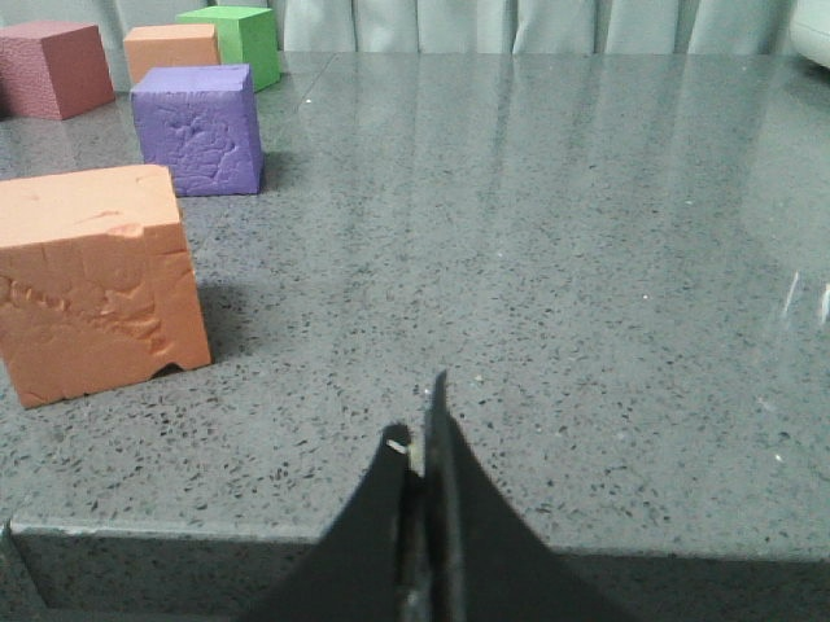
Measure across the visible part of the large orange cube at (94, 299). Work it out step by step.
Physical size ≈ 8.1 cm
Edges: (68, 173), (112, 387)
Size in the image = √((112 − 68)² + (387 − 173)²) = 218 px
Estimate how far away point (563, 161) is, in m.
0.42
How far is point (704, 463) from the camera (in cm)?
19.7
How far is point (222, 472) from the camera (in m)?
0.19
